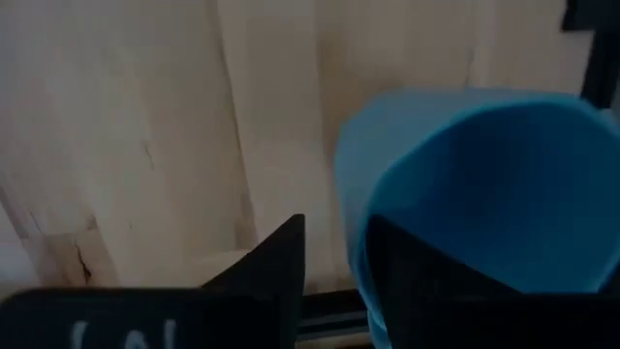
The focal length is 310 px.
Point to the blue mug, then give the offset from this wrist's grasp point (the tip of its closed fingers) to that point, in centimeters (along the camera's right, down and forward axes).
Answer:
(475, 195), offset (7.4, -1.0, 5.1)

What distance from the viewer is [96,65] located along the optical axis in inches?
6.02

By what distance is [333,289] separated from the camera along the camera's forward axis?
0.693ft

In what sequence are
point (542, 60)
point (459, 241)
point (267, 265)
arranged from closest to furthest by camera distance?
point (267, 265)
point (459, 241)
point (542, 60)

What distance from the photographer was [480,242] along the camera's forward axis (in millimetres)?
144

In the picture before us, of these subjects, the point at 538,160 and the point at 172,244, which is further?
the point at 172,244

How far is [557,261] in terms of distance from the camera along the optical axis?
11.2cm

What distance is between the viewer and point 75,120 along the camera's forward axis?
0.527 ft

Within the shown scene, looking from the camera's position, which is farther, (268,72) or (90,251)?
(90,251)

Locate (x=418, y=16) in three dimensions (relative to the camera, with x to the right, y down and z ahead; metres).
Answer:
(0.055, -0.083, 0.160)

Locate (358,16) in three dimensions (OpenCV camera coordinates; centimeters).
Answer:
(2.3, -8.1, 15.7)

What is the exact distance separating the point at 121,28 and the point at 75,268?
0.470 feet

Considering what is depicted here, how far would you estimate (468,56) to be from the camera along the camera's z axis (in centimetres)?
16.9

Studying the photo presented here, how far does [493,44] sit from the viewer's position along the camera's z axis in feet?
0.553

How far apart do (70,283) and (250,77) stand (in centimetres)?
17.0

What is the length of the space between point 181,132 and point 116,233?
7.5 centimetres

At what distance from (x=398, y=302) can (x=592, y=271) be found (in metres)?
0.073

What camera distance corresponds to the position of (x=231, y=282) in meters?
0.062
